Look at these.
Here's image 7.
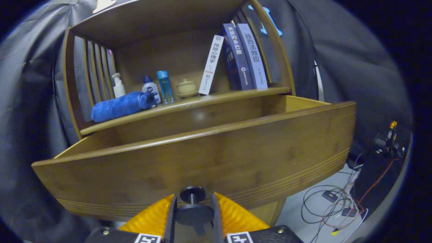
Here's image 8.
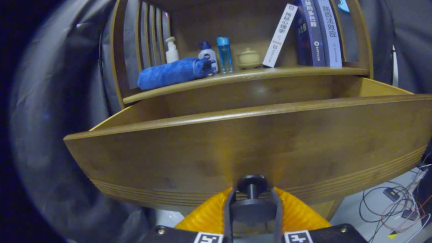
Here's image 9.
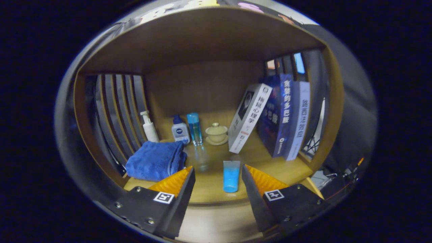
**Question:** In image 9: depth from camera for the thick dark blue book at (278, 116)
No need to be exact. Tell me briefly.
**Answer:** 251 mm.

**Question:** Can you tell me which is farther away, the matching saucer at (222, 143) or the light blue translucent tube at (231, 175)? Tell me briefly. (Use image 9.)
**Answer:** It would be the matching saucer.

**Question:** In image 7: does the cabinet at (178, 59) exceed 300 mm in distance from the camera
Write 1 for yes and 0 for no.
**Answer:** 1

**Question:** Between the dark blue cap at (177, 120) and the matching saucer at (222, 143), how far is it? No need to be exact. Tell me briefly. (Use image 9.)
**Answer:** 191 mm or so.

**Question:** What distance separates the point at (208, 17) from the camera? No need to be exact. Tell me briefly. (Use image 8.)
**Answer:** I'd say 518 mm.

